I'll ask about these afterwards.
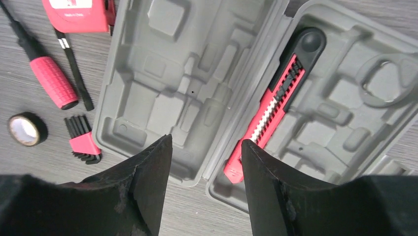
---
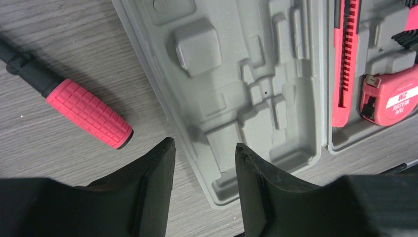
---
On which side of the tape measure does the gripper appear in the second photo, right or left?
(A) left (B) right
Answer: A
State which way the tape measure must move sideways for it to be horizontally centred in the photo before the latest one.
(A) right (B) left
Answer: A
